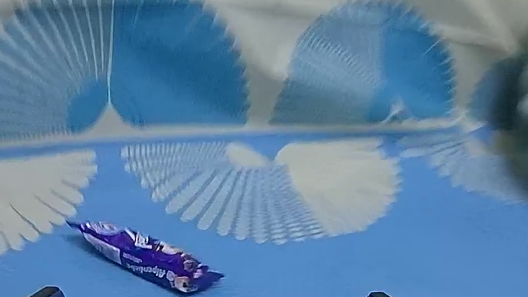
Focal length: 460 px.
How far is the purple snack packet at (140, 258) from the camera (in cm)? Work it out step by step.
Actual span ~ 2.7 cm
Edges: (134, 273), (150, 237)
Span in pixels = sqrt((150 - 134)**2 + (273 - 237)**2) = 39 px
Distance = focal length * actual span / span in pixels = 460 * 2.7 / 39 = 31.8 cm
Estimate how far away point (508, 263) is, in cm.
33.0
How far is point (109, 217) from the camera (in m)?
0.364
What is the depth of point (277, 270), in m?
0.322
